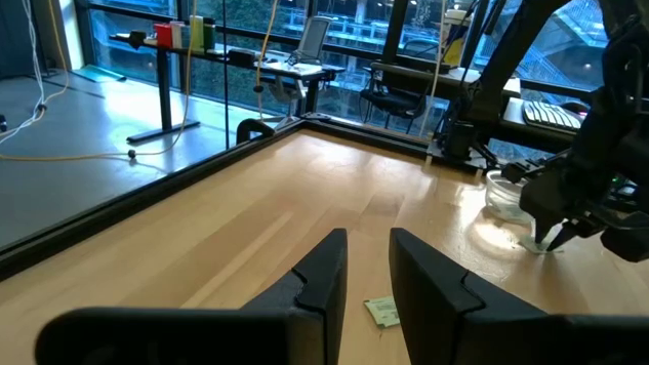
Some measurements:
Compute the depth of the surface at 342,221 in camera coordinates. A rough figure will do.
Approx. 45 cm.
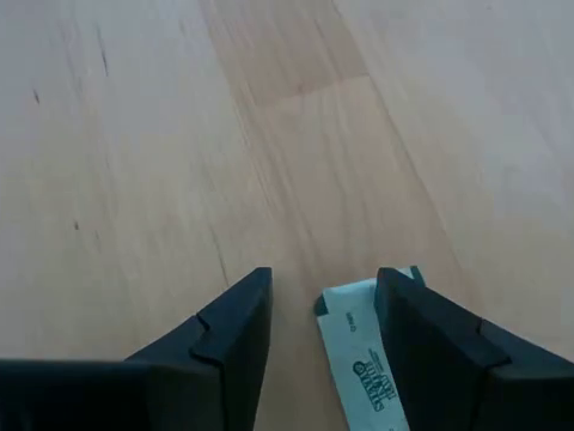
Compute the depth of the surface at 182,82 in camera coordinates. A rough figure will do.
Approx. 13 cm.
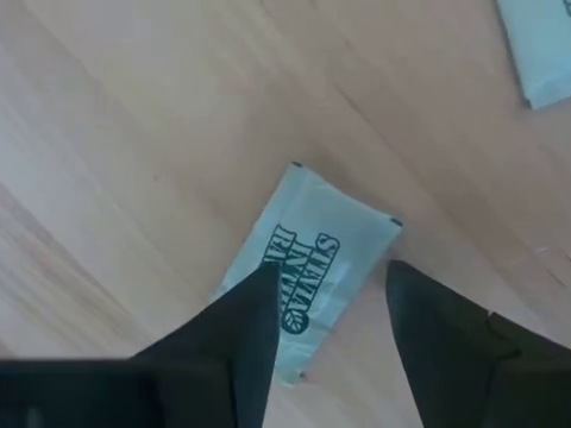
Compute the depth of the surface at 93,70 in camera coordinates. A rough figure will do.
Approx. 11 cm.
